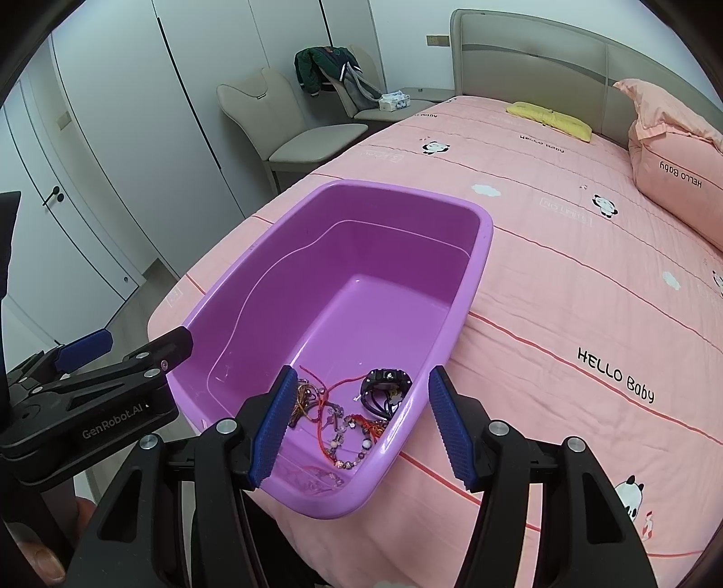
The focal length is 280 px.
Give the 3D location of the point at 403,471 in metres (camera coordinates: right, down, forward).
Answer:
(0.049, 0.202, 0.303)

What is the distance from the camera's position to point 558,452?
0.226 ft

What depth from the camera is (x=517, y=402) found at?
1.069ft

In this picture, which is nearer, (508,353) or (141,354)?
(141,354)

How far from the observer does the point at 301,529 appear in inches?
10.84

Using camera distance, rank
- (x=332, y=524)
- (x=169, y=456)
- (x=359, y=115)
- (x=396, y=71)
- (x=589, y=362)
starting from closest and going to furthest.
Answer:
(x=169, y=456) → (x=332, y=524) → (x=589, y=362) → (x=359, y=115) → (x=396, y=71)

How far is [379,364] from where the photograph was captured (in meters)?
0.401

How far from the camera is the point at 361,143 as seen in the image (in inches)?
35.90

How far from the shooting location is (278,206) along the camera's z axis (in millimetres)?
725

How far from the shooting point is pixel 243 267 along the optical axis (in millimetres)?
307

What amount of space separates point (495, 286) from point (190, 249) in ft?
4.765

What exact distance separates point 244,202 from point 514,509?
1.649 metres

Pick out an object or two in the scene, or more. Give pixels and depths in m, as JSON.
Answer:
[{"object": "watch", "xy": [384, 385], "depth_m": 0.339}]

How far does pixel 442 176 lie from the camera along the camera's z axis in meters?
0.692

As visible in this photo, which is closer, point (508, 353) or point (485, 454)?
point (485, 454)

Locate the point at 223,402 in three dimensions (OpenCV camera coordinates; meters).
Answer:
(-0.169, 0.112, 0.292)

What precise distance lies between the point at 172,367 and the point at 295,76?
5.797 feet

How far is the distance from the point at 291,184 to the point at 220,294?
1.210m
